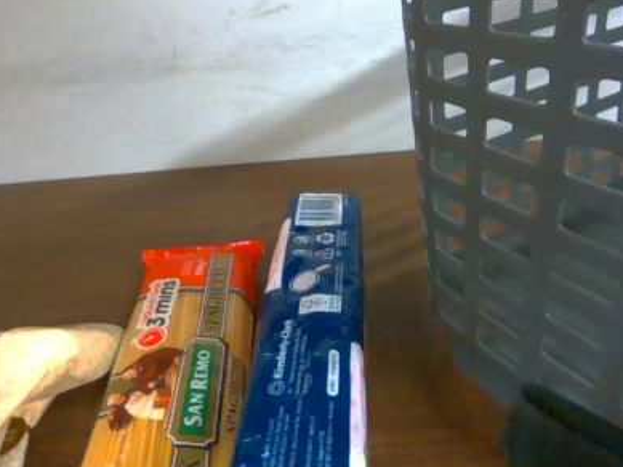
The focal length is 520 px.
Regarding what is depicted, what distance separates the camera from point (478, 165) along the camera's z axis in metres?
0.226

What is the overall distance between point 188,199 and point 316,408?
388 millimetres

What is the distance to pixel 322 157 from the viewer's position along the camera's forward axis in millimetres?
627

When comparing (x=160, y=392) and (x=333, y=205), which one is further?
(x=333, y=205)

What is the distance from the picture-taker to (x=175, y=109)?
594 millimetres

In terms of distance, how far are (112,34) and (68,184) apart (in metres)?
0.193

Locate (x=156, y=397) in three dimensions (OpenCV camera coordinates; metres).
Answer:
(-0.085, 0.089, 0.275)

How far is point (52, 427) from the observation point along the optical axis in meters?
0.299

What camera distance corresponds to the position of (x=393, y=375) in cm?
32.7

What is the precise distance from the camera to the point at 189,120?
1.974ft

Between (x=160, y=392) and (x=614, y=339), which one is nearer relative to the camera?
(x=614, y=339)

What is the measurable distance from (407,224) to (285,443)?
0.311 m

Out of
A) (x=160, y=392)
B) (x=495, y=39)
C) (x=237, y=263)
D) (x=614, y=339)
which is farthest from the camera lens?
(x=237, y=263)

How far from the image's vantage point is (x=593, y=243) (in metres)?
0.198

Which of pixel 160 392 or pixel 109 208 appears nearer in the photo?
pixel 160 392

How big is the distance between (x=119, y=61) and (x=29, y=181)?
20.8cm

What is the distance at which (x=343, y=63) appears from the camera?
1.881 ft

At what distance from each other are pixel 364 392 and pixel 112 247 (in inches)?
13.29

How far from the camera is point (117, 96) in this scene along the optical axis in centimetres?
58.4

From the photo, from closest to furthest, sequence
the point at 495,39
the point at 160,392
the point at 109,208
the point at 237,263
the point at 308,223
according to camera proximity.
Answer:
1. the point at 495,39
2. the point at 160,392
3. the point at 308,223
4. the point at 237,263
5. the point at 109,208

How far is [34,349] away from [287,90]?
1.304ft

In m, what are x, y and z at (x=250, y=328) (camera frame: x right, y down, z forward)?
(-0.042, 0.064, 0.347)

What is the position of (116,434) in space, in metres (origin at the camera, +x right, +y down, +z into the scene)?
(-0.100, 0.103, 0.256)
